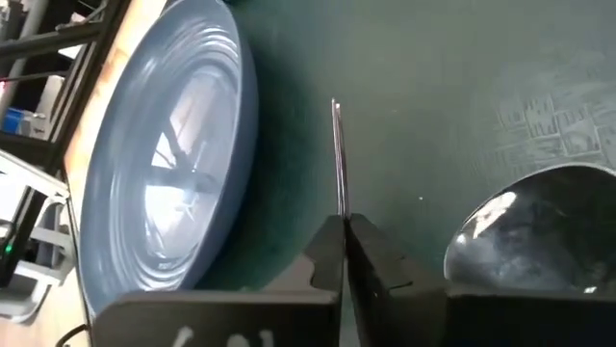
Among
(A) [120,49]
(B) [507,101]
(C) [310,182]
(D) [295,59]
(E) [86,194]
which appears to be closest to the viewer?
(B) [507,101]

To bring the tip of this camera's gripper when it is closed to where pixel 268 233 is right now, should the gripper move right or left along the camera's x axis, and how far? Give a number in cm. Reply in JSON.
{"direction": "left", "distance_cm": 3.6}

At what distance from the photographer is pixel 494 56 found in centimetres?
12.2

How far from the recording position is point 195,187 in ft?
0.773

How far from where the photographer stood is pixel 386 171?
0.143m

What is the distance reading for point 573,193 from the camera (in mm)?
87

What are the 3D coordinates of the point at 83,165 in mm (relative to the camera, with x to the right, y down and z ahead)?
(-344, -16, 463)

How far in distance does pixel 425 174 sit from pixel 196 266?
0.415 ft

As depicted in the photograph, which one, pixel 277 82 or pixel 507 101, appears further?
pixel 277 82

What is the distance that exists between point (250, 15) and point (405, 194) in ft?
0.638

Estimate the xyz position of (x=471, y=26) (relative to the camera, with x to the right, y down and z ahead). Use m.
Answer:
(0.068, -0.063, 0.130)

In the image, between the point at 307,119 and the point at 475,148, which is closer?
the point at 475,148

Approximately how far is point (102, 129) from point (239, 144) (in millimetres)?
241

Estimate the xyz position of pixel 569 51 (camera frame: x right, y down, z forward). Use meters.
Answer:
(0.089, -0.043, 0.107)

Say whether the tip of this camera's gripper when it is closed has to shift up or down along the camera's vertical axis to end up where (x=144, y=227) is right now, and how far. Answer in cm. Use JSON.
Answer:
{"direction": "down", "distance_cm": 2.7}

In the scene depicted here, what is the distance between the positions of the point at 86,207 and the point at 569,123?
366 millimetres

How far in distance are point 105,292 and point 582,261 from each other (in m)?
0.294

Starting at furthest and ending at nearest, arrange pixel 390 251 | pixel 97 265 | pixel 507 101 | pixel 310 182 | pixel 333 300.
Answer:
pixel 97 265
pixel 310 182
pixel 507 101
pixel 390 251
pixel 333 300

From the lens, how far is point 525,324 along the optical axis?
3.4 centimetres

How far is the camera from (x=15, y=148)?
492mm

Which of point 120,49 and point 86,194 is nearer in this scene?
point 86,194

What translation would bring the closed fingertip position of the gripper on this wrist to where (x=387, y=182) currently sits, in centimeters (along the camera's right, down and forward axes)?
(2.4, -1.5, 3.2)

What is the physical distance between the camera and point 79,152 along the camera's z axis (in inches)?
19.24

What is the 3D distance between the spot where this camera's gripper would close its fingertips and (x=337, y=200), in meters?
0.048

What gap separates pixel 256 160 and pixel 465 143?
0.415ft

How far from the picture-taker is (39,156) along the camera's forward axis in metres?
0.512

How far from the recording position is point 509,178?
0.363ft
